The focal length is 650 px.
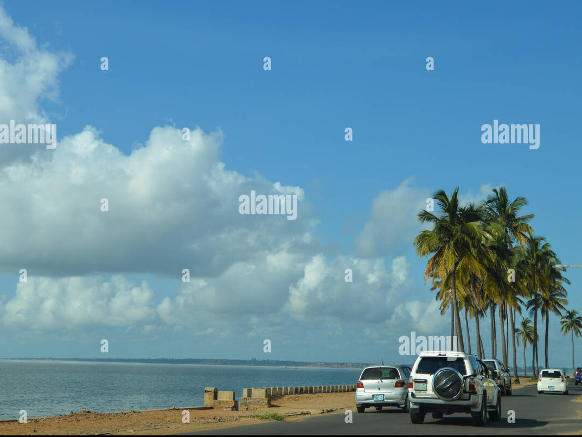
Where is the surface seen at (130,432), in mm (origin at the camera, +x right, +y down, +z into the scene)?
(-4139, 5524, 16401)

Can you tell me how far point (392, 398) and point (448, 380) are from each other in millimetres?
7168

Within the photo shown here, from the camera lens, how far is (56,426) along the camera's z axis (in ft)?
65.5

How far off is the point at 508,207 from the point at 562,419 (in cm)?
3973

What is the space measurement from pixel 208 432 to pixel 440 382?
20.4 feet

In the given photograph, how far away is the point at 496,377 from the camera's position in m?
29.4

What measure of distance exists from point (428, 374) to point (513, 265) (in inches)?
1757

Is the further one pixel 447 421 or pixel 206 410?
pixel 206 410

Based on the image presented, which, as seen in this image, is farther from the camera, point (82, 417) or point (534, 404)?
point (534, 404)

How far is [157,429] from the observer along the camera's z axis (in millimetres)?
17600

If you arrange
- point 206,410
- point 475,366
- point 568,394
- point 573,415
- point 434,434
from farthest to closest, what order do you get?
point 568,394 > point 206,410 > point 573,415 > point 475,366 > point 434,434

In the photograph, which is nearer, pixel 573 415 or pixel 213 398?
pixel 573 415

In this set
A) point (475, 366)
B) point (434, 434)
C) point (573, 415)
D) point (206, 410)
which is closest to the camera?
point (434, 434)

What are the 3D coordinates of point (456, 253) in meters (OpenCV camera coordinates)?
(11.25, 2.37, 44.33)

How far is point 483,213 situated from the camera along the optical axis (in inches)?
2142

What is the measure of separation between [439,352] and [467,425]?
7.61 feet

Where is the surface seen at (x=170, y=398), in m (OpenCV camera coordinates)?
(-11.43, 17.04, 60.57)

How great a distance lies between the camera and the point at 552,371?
42.6m

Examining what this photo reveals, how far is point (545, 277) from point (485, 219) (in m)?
11.6

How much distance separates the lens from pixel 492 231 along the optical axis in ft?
182

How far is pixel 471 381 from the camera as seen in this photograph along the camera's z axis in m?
17.3

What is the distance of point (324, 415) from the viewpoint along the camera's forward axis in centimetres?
2428
